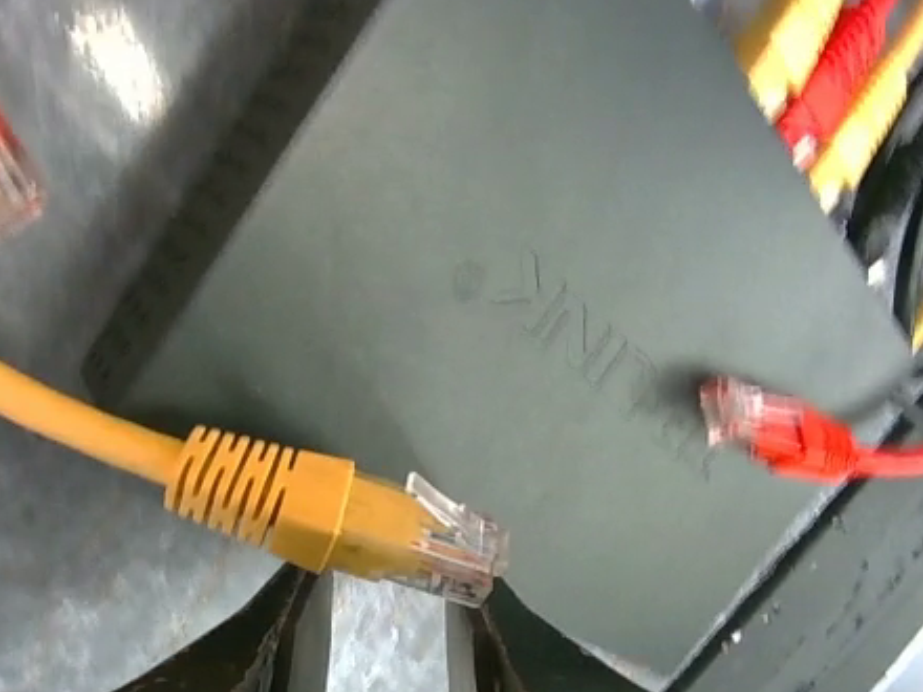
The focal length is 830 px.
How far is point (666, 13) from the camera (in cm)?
12.7
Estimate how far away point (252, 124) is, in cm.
12.0
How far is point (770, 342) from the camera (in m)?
0.168
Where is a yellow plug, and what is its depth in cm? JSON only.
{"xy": [781, 42], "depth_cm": 14.9}
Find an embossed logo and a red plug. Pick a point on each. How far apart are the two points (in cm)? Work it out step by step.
Embossed logo: at (607, 363), depth ≈ 15.0 cm
Red plug: at (812, 116), depth ≈ 15.9 cm
Offset in the image plane ≈ 6.6 cm
Depth offset = 15.9 - 15.0 = 0.9 cm
Total distance = √(offset in the image plane² + depth offset²) = √(6.6² + 0.9²) = 6.7 cm
